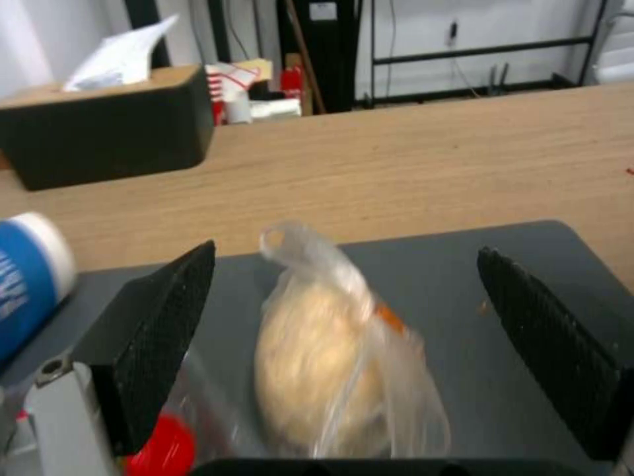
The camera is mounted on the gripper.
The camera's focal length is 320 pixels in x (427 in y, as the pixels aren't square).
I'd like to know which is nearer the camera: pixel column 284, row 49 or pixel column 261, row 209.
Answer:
Pixel column 261, row 209
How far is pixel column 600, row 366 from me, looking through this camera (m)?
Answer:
~0.070 m
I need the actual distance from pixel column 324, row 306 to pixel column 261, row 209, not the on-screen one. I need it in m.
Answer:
~0.184 m
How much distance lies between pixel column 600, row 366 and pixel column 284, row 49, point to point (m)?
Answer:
~2.485 m
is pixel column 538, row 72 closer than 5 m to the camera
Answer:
Yes
